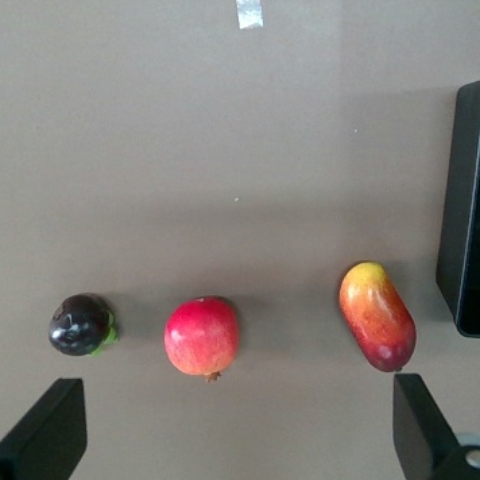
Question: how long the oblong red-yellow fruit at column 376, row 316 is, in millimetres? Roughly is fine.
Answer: 112 mm

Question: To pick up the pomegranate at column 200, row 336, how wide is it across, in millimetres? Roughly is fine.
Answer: 74 mm

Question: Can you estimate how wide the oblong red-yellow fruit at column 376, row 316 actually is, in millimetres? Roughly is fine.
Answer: 61 mm

